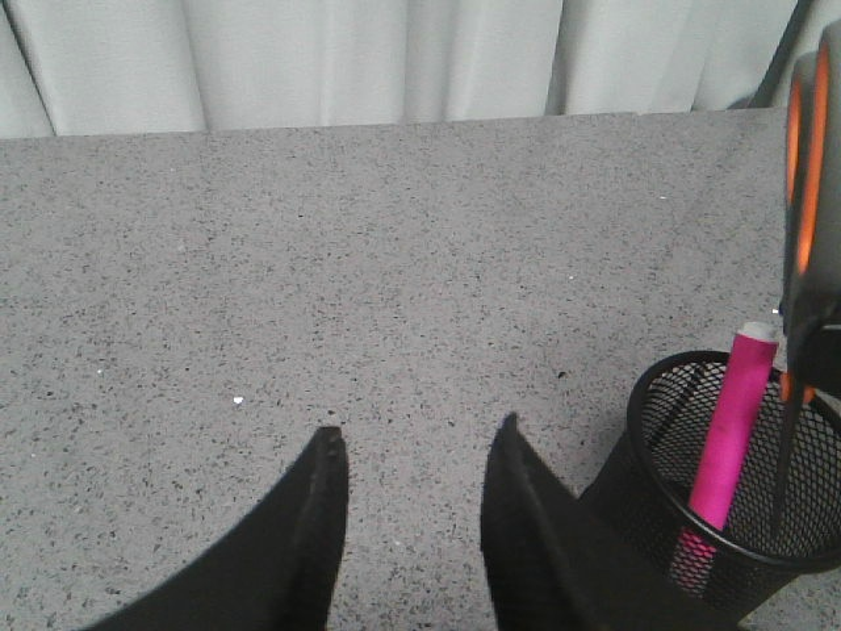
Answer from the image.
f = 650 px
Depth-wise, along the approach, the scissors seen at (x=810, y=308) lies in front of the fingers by 3.3 in.
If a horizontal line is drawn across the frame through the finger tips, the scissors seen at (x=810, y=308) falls above it.
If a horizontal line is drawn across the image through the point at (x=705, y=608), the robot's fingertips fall above it.
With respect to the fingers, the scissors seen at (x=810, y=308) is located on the right.
